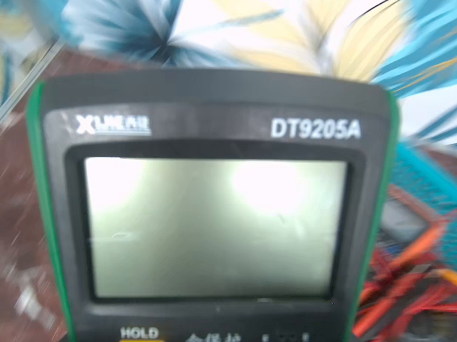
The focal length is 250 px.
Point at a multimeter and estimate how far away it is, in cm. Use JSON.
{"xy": [214, 178], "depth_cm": 5.8}
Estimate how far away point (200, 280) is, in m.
0.06
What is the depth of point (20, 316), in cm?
35.3
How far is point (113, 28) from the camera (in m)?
0.53
